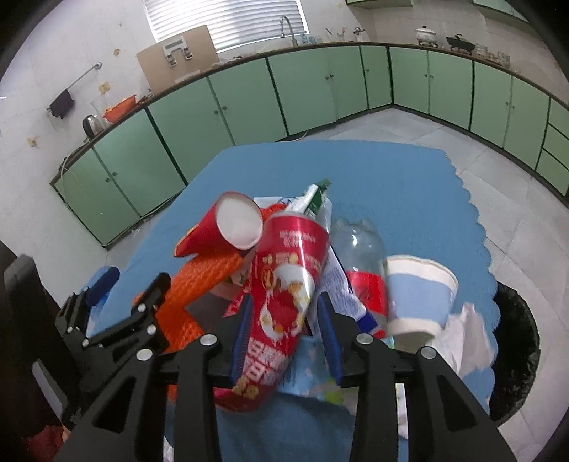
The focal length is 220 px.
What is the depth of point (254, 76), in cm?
119.7
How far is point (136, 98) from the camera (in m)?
1.04
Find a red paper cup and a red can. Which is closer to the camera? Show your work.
Red paper cup: at (232, 225), depth: about 19.7 cm
Red can: at (291, 252), depth: about 14.1 cm
Compare the depths: 14.1 < 19.7
Answer: red can
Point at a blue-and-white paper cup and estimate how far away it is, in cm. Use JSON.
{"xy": [423, 288], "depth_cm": 15.4}
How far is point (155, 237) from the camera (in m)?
0.38
